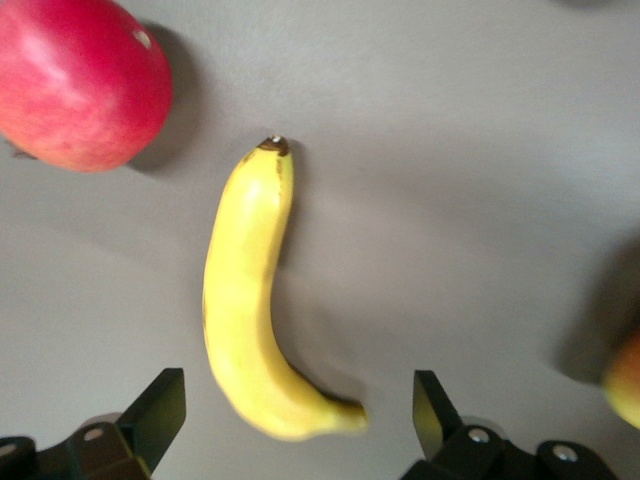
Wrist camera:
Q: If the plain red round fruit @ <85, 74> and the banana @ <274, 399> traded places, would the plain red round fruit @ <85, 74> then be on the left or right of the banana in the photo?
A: Right
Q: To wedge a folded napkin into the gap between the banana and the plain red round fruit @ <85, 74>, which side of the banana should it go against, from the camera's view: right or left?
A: Left
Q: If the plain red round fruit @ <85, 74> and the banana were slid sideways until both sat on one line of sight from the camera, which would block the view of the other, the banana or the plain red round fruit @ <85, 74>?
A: The plain red round fruit
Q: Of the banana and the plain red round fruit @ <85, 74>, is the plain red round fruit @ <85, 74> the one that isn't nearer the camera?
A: No
